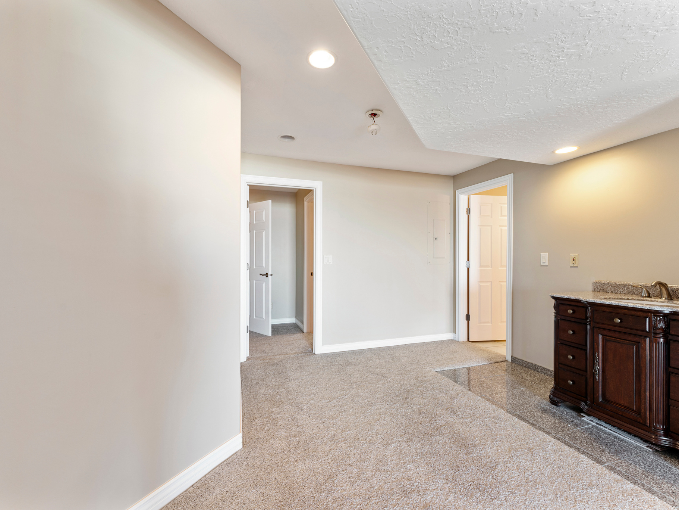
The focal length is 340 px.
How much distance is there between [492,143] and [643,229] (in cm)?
128

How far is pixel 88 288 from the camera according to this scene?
1.23 meters

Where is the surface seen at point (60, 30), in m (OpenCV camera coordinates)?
(-0.95, -0.76, 1.15)

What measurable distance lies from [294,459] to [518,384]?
216 cm

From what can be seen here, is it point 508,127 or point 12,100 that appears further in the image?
point 508,127

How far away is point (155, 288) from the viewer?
1493 mm

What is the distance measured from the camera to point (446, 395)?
271 centimetres

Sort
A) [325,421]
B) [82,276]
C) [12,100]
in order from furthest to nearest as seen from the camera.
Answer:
[325,421]
[82,276]
[12,100]

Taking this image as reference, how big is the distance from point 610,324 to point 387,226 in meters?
2.46

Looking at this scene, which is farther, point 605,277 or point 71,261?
point 605,277

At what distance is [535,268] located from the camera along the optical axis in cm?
341

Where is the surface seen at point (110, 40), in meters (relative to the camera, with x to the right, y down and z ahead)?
(-0.89, -0.83, 1.31)

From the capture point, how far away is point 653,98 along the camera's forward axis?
1866mm

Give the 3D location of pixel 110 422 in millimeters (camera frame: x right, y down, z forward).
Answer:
(-883, 648, 1301)

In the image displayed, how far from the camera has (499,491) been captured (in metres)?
1.61

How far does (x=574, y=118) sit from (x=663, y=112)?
0.50 meters

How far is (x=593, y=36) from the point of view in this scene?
4.41 ft

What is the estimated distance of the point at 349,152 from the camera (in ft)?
11.6

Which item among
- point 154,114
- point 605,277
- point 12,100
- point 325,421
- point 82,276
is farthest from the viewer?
point 605,277

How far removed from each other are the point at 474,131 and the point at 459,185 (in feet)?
7.00

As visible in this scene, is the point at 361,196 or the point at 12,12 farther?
the point at 361,196

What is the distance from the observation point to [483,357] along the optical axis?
149 inches

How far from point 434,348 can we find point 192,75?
366 centimetres
